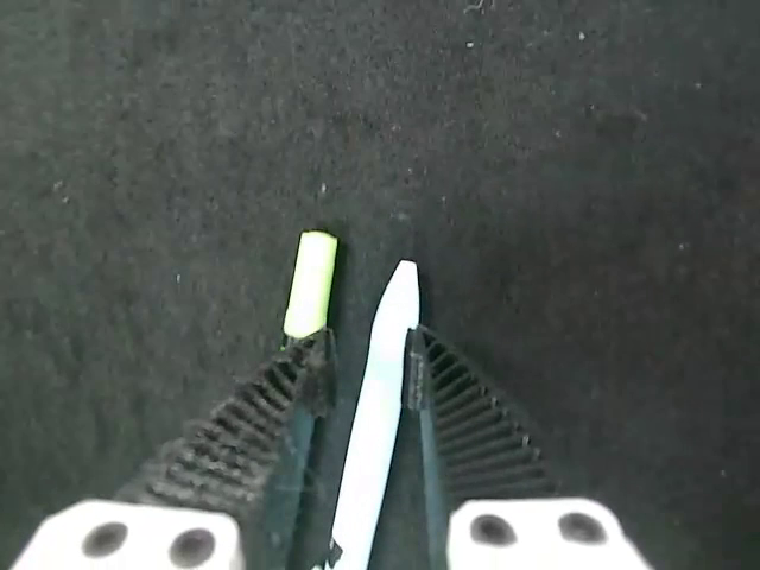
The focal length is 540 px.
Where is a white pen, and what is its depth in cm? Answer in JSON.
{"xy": [380, 379], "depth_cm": 13.3}
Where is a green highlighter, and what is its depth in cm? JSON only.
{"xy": [312, 283], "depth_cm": 13.3}
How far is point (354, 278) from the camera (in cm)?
14.0
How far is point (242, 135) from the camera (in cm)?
14.0
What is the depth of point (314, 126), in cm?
13.8
